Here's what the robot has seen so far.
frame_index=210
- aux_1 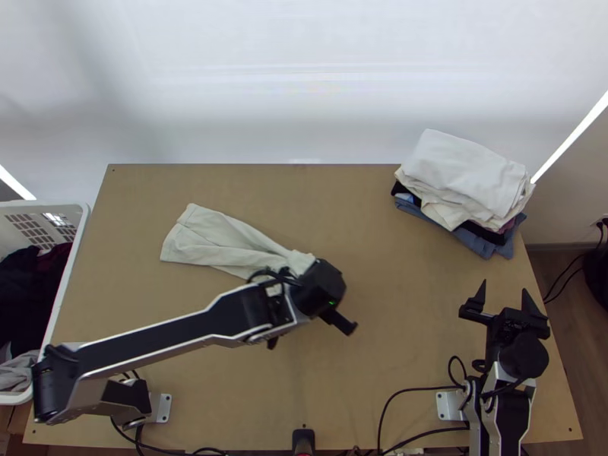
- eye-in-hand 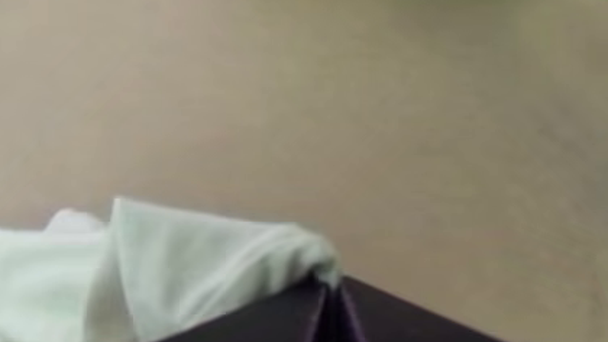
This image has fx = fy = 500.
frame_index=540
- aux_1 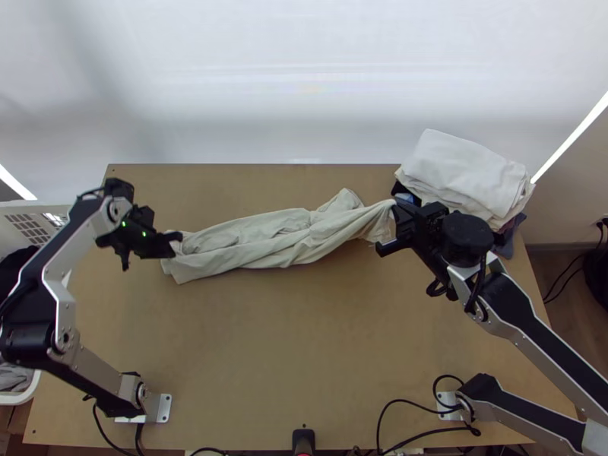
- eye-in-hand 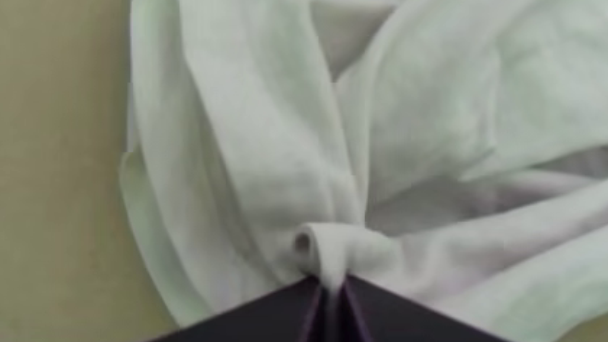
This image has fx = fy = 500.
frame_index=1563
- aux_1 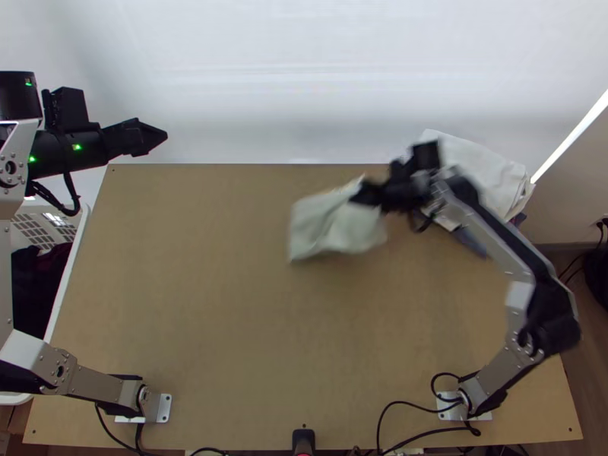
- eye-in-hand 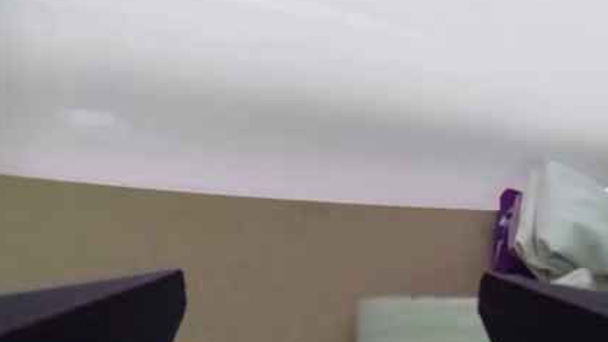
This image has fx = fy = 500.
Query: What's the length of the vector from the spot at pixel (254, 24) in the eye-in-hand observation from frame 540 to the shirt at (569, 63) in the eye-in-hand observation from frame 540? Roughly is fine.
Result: 12 centimetres
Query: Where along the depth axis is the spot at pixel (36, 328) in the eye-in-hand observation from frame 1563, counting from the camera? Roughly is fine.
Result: 6 centimetres
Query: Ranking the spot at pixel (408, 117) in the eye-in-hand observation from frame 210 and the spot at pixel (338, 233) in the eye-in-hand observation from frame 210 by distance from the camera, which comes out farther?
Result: the spot at pixel (408, 117) in the eye-in-hand observation from frame 210
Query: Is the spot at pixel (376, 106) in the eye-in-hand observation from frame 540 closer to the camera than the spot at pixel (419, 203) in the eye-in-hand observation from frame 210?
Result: yes
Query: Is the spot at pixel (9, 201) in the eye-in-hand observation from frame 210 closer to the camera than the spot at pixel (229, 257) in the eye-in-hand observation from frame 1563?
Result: yes
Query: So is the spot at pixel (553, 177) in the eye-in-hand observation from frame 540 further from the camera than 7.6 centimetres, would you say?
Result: yes
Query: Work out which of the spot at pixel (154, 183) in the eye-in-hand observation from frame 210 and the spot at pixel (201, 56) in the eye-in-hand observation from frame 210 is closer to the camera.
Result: the spot at pixel (154, 183) in the eye-in-hand observation from frame 210
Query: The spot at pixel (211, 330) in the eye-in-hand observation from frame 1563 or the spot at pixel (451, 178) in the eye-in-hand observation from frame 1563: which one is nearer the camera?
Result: the spot at pixel (211, 330) in the eye-in-hand observation from frame 1563
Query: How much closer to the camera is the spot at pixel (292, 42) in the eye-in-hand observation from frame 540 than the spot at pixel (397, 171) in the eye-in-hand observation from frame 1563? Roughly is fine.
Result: 65 centimetres
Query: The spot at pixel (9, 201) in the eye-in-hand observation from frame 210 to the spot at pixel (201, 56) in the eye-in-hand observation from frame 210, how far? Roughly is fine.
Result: 19 centimetres
